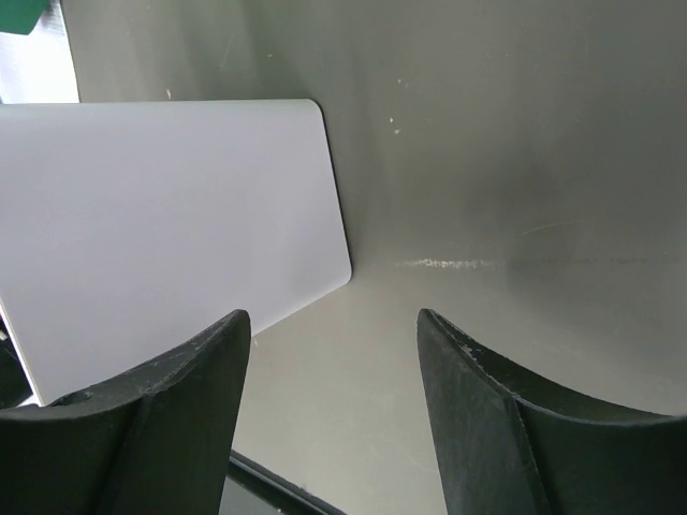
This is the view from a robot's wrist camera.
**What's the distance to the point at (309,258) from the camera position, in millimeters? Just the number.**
186

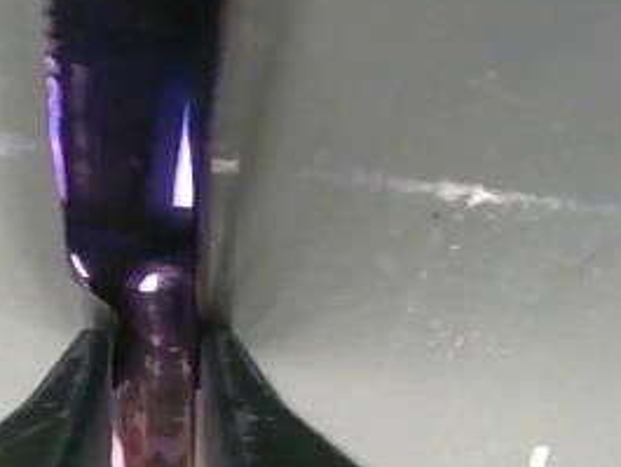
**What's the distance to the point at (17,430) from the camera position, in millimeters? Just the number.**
94

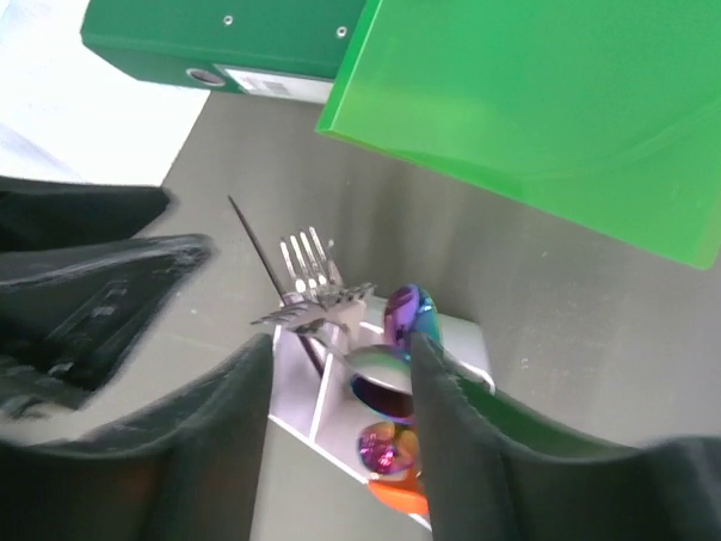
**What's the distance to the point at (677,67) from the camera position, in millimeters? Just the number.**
276

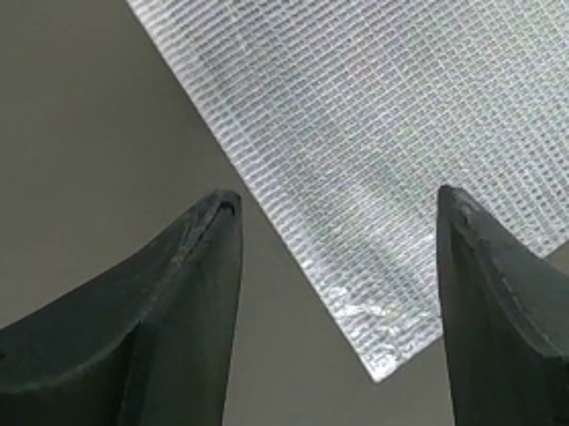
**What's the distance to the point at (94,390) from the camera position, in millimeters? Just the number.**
69

